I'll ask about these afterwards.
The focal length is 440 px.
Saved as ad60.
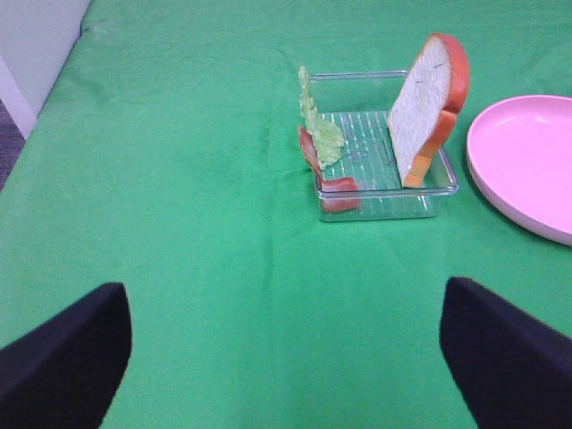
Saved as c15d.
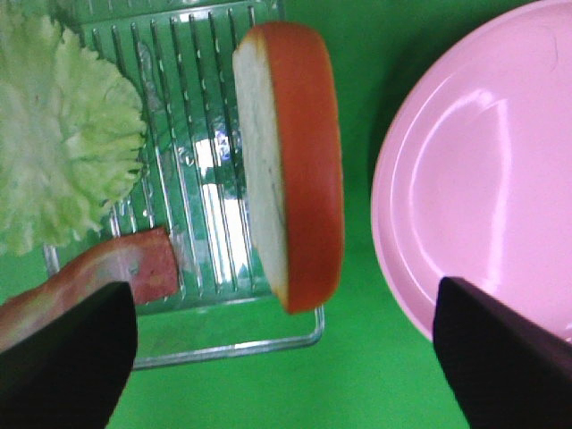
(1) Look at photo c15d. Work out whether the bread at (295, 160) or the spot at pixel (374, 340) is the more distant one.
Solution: The spot at pixel (374, 340).
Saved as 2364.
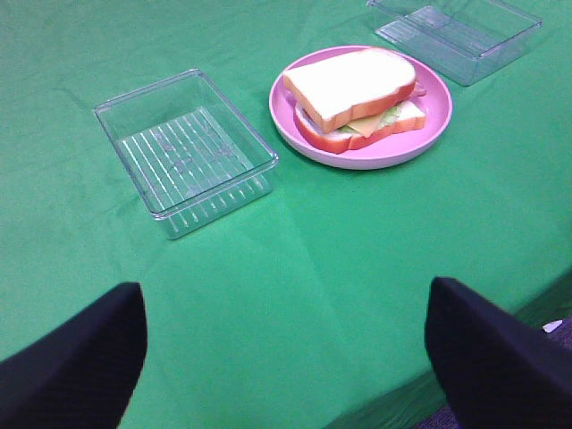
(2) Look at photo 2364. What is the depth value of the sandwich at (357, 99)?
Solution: About 0.476 m.
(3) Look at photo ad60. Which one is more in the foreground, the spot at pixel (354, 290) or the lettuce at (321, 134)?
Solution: The spot at pixel (354, 290).
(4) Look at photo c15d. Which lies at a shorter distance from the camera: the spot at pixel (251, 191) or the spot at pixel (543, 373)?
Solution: The spot at pixel (543, 373).
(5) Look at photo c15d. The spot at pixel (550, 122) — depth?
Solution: About 0.255 m.
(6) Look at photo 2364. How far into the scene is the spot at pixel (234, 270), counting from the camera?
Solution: About 0.410 m.
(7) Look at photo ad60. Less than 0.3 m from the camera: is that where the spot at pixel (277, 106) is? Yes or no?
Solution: No.
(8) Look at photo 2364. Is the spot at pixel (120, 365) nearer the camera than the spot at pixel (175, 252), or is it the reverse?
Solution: The spot at pixel (120, 365).
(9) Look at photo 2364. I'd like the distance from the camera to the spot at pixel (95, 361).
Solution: About 0.091 m.
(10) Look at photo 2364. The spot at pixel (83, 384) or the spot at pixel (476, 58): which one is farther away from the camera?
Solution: The spot at pixel (476, 58).
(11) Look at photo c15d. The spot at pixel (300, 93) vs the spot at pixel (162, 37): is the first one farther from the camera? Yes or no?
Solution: No.
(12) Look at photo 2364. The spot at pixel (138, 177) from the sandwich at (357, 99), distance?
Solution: About 0.254 m.
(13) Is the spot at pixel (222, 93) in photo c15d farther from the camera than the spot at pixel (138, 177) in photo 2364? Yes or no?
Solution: No.
